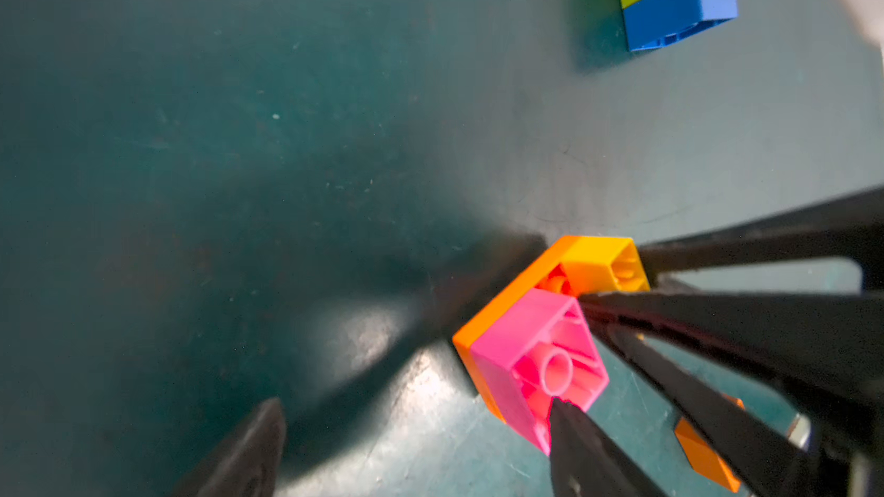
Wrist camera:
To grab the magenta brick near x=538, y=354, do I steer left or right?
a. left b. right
b
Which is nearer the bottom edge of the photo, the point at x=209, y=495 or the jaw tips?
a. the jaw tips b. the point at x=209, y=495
b
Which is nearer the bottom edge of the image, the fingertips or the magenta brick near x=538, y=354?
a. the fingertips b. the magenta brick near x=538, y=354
a
